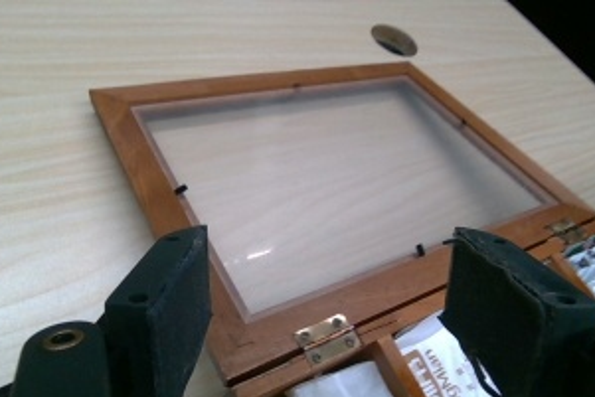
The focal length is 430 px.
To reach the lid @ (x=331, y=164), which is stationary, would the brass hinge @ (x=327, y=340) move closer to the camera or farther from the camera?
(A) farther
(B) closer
A
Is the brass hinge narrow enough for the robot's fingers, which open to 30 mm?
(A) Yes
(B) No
A
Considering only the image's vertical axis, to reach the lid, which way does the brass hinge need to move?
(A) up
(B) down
A
